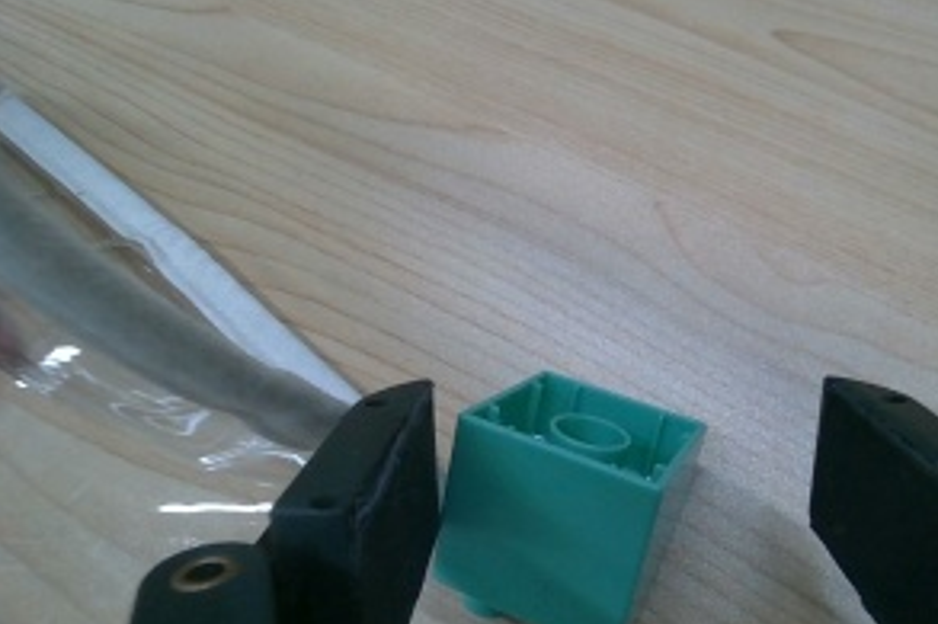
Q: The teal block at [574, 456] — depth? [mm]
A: Roughly 80 millimetres.
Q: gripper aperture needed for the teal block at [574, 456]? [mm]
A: Roughly 27 millimetres.
